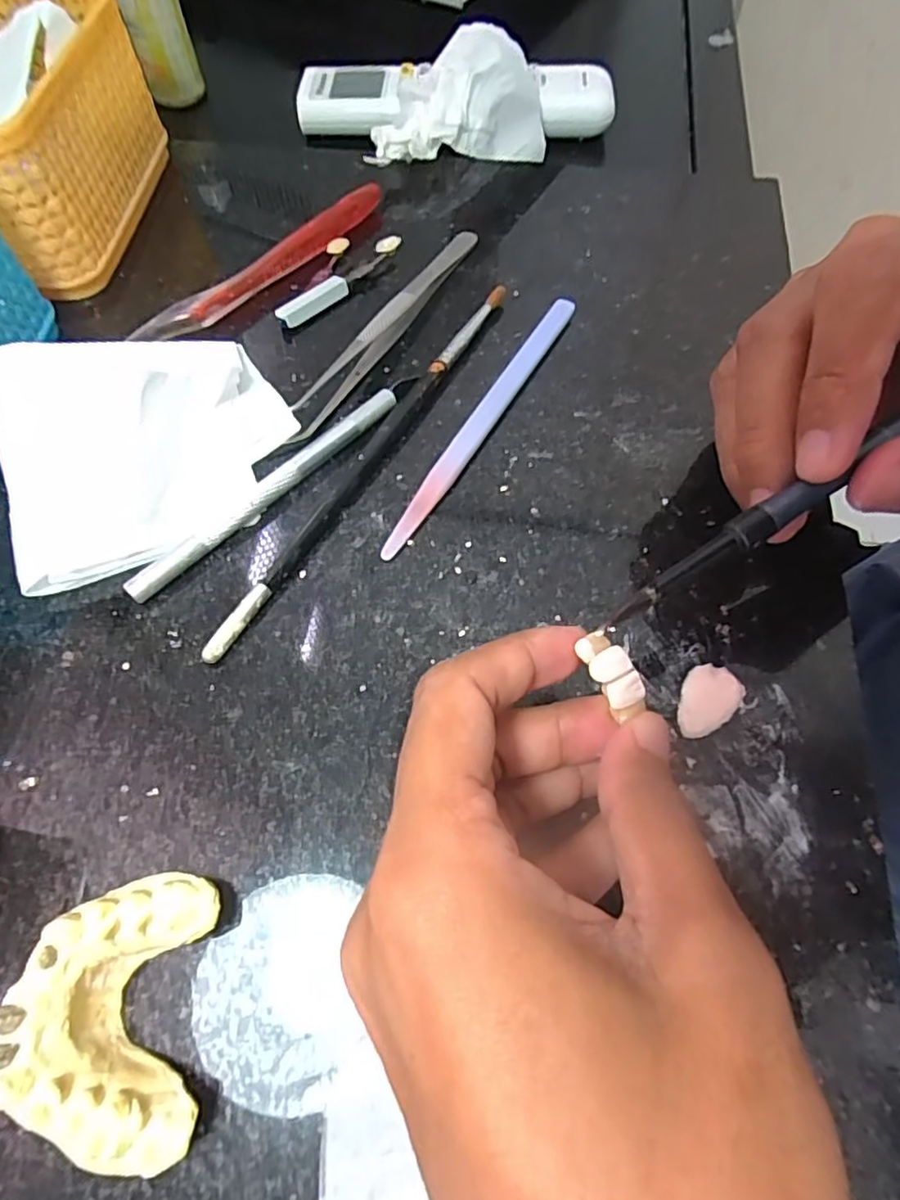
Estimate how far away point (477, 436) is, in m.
0.228
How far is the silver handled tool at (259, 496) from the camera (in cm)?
21.5
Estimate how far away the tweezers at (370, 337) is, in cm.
24.8
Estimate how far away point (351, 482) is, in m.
0.221
